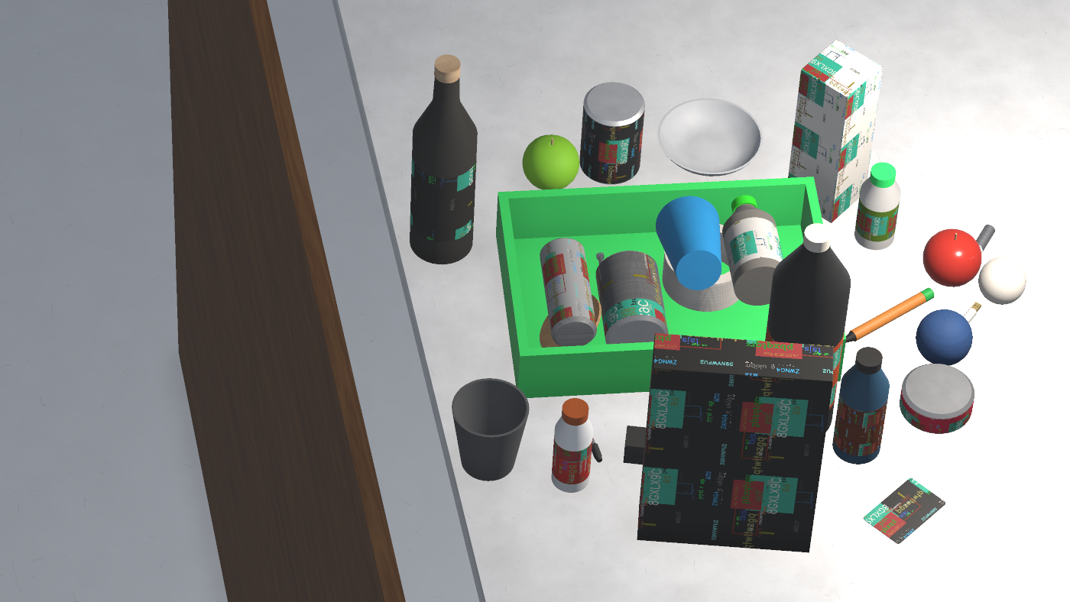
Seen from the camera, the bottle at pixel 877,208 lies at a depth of 17.2 ft.
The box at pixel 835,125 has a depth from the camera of 17.1 ft.
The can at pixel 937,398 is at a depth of 16.7 ft.
